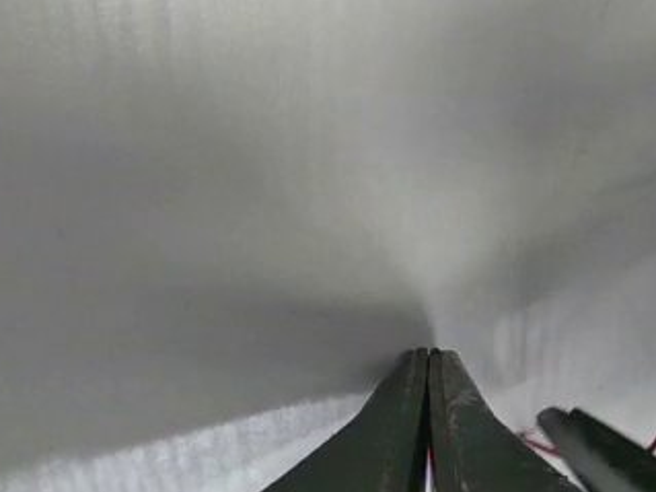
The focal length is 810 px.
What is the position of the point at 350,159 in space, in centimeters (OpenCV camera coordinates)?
(0.4, -1.2, 12.0)

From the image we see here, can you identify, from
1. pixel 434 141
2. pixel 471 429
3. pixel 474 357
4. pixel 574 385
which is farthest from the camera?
pixel 574 385

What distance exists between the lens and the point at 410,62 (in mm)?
118

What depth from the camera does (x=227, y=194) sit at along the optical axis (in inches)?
4.43

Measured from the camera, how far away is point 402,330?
0.460ft

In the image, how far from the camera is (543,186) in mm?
142

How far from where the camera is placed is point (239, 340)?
0.124m

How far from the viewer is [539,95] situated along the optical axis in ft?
0.435

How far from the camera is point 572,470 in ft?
0.510

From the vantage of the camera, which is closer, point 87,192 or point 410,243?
point 87,192

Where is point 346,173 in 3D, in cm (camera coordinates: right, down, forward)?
(0.3, -1.0, 12.0)

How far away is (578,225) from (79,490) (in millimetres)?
99

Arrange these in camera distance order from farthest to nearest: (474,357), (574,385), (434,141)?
(574,385), (474,357), (434,141)

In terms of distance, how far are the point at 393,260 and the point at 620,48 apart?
55 millimetres

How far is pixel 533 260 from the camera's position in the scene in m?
0.149

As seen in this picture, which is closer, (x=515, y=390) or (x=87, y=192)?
(x=87, y=192)

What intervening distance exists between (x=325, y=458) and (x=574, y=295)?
8.8 centimetres

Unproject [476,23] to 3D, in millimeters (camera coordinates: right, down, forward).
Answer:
(22, -33, 120)

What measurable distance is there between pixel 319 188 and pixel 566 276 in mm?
63

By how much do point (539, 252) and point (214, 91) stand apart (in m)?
0.073

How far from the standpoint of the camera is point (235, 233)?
116mm

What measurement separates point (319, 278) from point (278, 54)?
3.6cm
